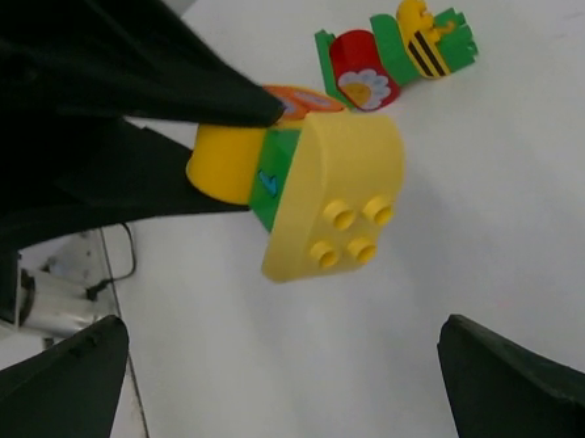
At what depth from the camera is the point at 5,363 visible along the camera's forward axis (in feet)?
2.017

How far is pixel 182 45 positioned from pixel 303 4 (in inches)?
14.60

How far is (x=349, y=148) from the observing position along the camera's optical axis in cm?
15.5

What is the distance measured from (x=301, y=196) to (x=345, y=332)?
0.245 meters

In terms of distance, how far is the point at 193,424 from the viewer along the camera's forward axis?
0.440 meters

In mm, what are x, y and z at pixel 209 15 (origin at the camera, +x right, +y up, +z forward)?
(-96, 235, 606)

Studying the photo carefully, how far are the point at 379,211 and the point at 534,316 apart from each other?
20.3 centimetres

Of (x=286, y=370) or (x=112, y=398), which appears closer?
(x=112, y=398)

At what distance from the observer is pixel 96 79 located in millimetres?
156

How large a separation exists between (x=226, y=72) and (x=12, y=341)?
1.896ft

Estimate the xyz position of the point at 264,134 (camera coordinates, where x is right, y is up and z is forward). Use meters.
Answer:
(-0.010, 0.030, 0.184)

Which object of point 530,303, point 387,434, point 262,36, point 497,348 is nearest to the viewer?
point 497,348

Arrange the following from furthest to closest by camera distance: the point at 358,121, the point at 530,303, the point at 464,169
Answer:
the point at 464,169 > the point at 530,303 > the point at 358,121

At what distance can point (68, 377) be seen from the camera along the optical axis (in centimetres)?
10.6

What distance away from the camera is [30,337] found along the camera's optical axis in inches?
23.69

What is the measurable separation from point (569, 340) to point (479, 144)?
0.484 feet

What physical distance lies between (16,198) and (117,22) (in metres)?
0.070

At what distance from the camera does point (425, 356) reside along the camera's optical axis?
347mm

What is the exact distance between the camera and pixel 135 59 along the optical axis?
170mm

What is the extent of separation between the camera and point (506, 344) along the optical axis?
115mm

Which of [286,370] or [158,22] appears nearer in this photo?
[158,22]

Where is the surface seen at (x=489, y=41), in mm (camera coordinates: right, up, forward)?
(149, 134, 395)

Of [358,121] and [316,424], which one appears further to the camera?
[316,424]
